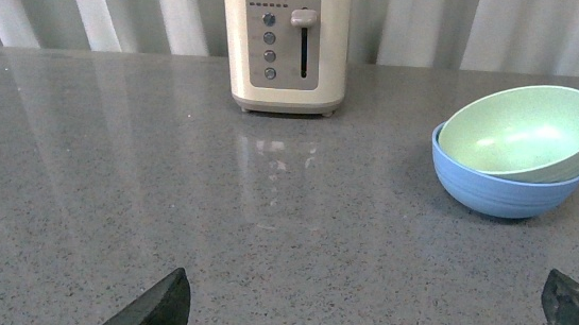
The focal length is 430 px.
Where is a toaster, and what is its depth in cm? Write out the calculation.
Location: (290, 29)
Endpoints: (226, 29), (347, 33)
Size in the image = √((347 − 226)² + (33 − 29)²) = 121 px
Real size ≈ 14.4 cm
Distance from the camera = focal length × real size / size in the image = 430 × 14.4 / 121 = 51.2 cm
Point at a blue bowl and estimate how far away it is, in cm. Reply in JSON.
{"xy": [503, 190], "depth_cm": 33.8}
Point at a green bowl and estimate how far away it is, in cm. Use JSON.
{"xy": [523, 132], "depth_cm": 42.5}
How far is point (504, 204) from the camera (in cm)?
34.9
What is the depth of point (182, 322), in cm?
9.5
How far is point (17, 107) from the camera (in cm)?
56.7
